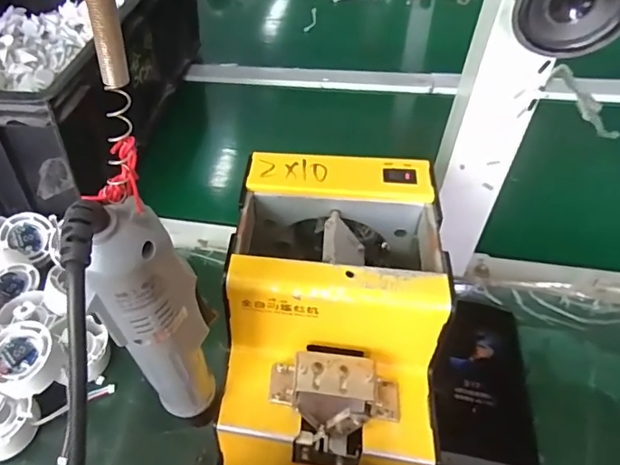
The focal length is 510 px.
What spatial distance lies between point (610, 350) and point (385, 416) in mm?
233

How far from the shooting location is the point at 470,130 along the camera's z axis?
373 millimetres

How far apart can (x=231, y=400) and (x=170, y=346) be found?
0.321 ft

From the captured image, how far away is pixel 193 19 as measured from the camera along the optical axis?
74.4 cm

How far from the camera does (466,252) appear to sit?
0.45m

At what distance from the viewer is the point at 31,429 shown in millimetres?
354

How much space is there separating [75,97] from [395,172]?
0.28m

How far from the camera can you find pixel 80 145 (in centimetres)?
44.1

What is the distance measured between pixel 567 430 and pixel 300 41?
3.298 ft

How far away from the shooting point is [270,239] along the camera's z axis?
0.38 metres

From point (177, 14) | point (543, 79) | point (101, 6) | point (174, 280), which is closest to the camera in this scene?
point (101, 6)

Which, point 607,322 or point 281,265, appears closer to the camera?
point 281,265

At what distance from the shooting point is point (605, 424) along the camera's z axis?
41.1 cm

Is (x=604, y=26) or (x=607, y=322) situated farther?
(x=607, y=322)

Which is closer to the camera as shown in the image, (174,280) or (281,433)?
(174,280)

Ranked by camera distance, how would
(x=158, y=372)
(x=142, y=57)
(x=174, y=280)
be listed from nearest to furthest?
1. (x=174, y=280)
2. (x=158, y=372)
3. (x=142, y=57)

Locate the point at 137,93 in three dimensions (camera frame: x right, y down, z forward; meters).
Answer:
(-0.213, -0.171, 0.585)

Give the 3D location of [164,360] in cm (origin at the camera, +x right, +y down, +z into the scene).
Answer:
(-6.9, 5.9, 22.9)

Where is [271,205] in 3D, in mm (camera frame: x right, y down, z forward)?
(-30, -19, 353)

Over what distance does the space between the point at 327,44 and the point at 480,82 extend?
919mm

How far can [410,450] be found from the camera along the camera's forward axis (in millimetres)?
303

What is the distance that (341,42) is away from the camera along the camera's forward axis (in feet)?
3.93

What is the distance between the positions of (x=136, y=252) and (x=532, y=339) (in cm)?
37.2
